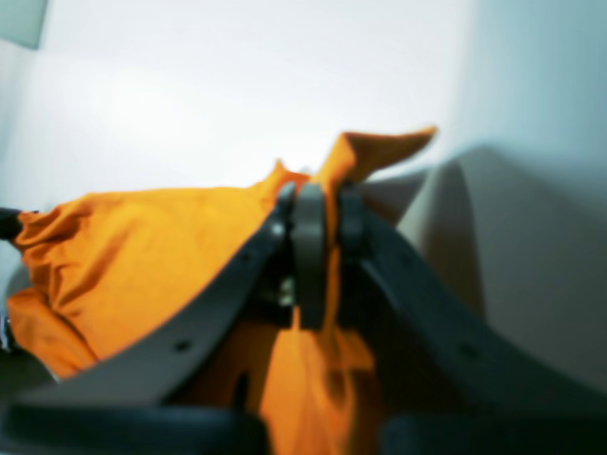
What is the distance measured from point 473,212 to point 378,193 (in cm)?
5.6

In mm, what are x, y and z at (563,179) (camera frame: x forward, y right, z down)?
(157, 124, -23)

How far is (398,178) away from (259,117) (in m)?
0.139

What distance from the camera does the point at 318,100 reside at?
0.828ft

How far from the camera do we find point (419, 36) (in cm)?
20.9

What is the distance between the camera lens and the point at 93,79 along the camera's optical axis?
19.46 inches

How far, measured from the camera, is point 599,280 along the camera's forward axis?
145 millimetres

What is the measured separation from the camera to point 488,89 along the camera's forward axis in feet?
0.597

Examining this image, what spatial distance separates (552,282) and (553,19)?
132 millimetres

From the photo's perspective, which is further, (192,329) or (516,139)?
(516,139)

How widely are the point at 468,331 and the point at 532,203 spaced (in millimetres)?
137

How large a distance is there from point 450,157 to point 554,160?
0.162 feet

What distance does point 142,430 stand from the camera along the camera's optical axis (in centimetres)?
3.8

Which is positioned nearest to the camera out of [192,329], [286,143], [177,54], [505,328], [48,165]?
[192,329]

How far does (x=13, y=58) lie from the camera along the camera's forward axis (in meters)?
0.745

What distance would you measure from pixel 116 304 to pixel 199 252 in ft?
0.452

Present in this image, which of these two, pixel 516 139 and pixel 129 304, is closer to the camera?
pixel 516 139

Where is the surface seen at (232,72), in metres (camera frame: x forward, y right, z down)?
(0.316, -0.063, -0.139)

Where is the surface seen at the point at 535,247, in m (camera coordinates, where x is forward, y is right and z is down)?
(0.162, 0.113, 0.010)

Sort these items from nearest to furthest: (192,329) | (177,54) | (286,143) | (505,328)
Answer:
1. (192,329)
2. (505,328)
3. (286,143)
4. (177,54)

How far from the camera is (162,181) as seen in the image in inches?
14.22

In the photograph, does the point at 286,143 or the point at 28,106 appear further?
the point at 28,106

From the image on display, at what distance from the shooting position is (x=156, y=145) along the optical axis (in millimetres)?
377
